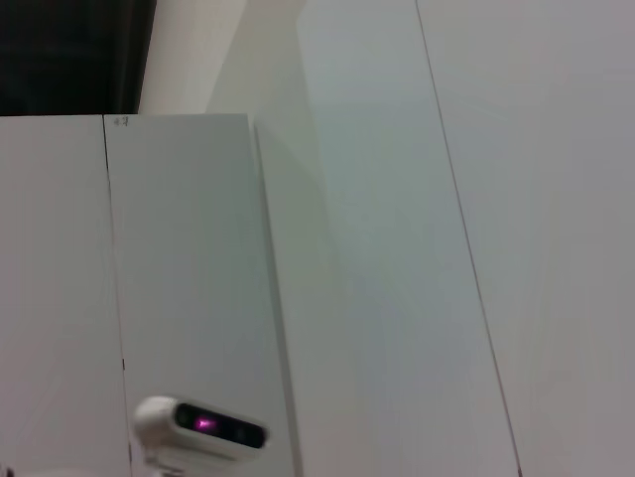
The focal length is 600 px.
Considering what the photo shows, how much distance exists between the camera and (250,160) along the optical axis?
1.523m

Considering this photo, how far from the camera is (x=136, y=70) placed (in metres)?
3.379

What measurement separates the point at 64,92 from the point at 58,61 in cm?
24.4

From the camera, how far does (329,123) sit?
1.069 metres

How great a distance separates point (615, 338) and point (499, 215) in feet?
0.607

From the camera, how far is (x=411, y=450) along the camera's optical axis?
0.877 meters

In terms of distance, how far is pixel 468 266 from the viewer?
71.8 cm

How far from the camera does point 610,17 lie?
0.501 m

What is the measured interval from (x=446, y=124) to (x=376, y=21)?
23.8cm

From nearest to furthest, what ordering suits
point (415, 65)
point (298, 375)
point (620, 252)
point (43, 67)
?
point (620, 252), point (415, 65), point (298, 375), point (43, 67)

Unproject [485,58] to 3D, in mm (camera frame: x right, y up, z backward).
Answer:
(175, 199, -658)

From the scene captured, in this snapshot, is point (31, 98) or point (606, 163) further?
point (31, 98)

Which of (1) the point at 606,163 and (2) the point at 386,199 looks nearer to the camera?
(1) the point at 606,163

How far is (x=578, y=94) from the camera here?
53.9cm

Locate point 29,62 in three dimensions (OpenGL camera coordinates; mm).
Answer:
(-1857, 1124, -3817)

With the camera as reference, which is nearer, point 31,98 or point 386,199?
point 386,199

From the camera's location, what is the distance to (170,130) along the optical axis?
149.5cm

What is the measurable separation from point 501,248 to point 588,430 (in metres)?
0.199

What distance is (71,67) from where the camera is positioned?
152.57 inches

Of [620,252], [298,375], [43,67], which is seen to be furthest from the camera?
[43,67]

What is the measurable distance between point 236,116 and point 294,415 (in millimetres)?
750

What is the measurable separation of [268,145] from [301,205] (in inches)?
9.74

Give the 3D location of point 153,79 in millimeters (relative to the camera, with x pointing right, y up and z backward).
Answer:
(-850, 799, -3006)
